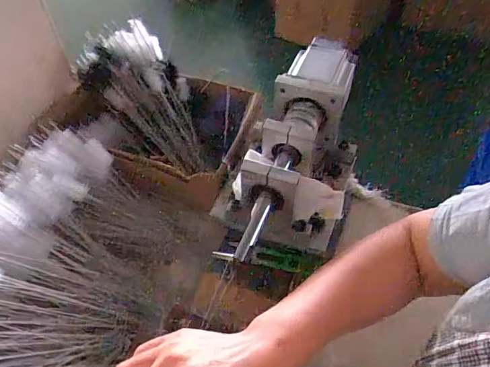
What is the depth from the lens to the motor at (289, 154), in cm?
54.8
